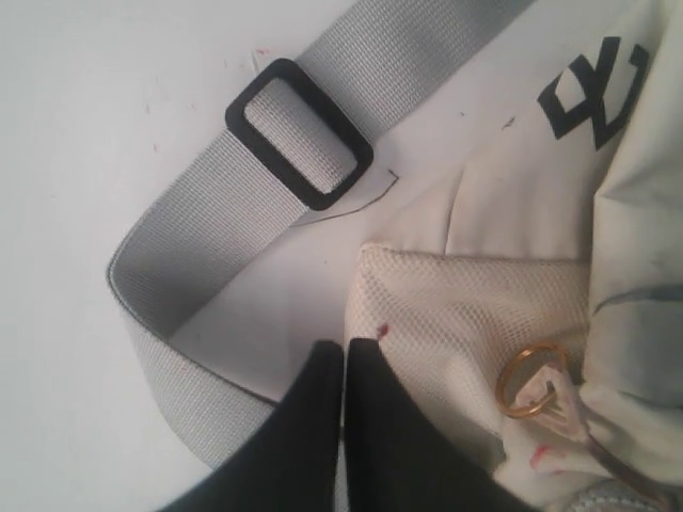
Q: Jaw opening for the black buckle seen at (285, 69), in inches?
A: 1.2 inches, roughly.
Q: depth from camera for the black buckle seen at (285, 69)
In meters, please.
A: Estimated at 0.166 meters.
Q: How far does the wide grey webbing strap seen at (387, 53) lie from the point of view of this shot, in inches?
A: 6.7 inches.
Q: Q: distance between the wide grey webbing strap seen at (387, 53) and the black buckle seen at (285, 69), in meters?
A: Roughly 0.033 meters.
